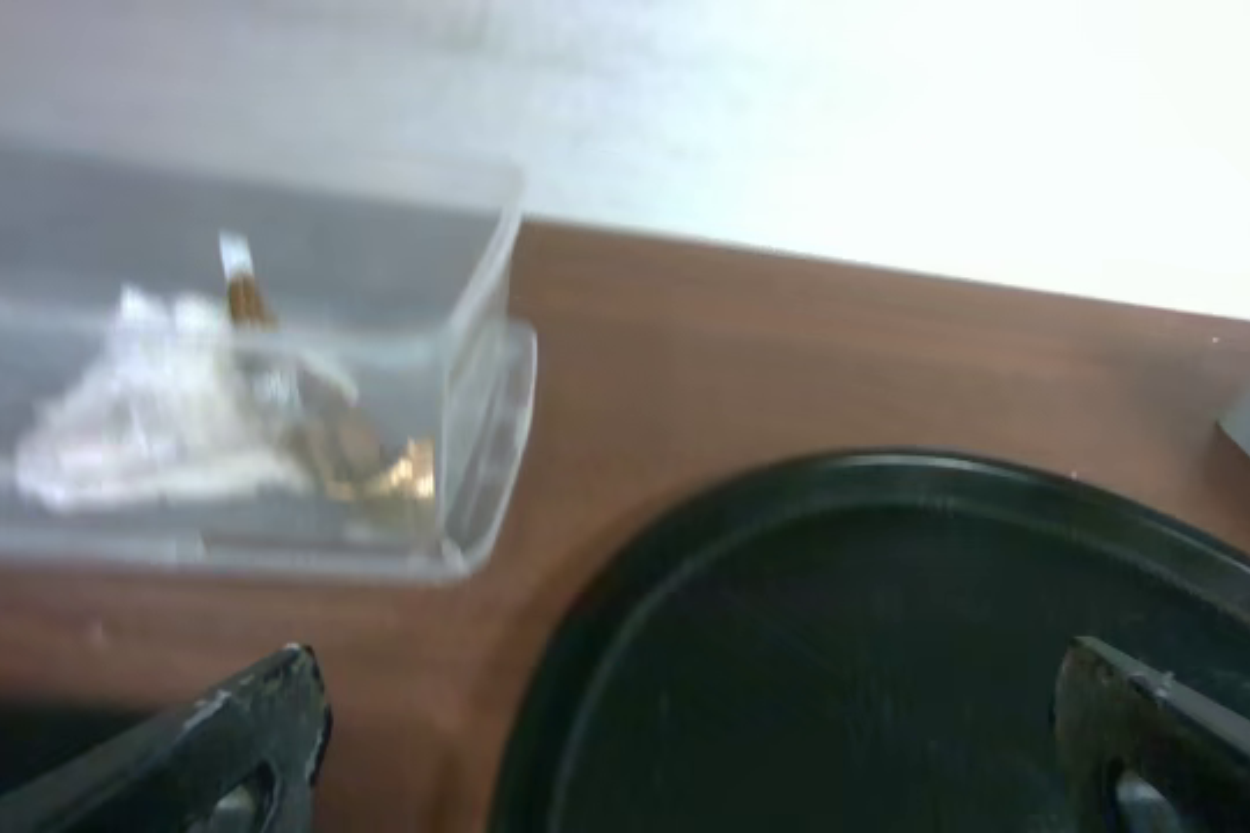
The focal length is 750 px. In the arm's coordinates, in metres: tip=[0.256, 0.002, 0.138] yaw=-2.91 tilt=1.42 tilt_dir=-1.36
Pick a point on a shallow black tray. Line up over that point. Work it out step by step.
Shallow black tray: pixel (795, 679)
Going straight down, the gripper lands: below the image
Offset right in the image ≈ 0.059 m
Offset up in the image ≈ 0.114 m
Image right, in the arm's axes = (cos(yaw), sin(yaw)) = (cos(-2.91), sin(-2.91)) = (-0.973, -0.230)
Image up, in the arm's axes = (-sin(yaw), cos(yaw)) = (0.230, -0.973)
Move = offset right · image right + offset up · image up = 0.059 · (-0.973, -0.230) + 0.114 · (0.230, -0.973) = (-0.031, -0.124) m
Goal = tip + move = (0.256, 0.002) + (-0.031, -0.124) = (0.225, -0.122) m
Length of the move = √((-0.031)² + (-0.124)²) = 0.128 m
Already lined up (within 0.02 m)? 0.128 ≥ 0.02, so no
